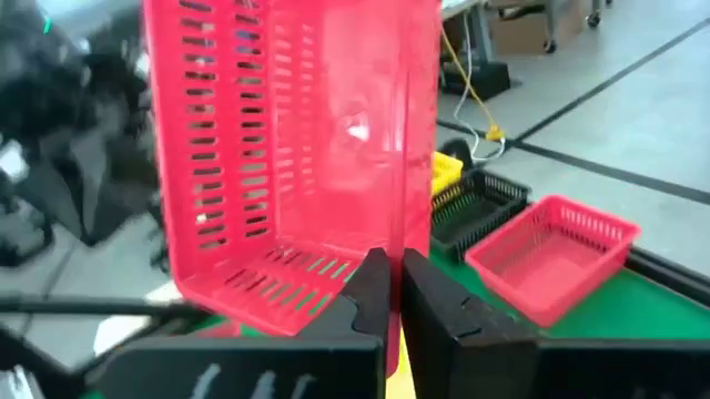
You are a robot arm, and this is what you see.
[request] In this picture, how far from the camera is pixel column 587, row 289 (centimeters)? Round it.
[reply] Looks like 38 cm.
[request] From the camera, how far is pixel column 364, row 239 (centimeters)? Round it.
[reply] It's 18 cm away.
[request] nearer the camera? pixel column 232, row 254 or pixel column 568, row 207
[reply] It looks like pixel column 232, row 254 is nearer.
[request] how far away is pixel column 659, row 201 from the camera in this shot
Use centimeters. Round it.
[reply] Roughly 141 cm.
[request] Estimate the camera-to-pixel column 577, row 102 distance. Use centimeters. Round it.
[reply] It's roughly 224 cm from the lens.
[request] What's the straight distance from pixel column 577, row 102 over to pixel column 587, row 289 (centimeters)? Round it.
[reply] It's about 230 cm.
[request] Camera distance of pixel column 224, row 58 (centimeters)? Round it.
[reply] Approximately 17 cm.
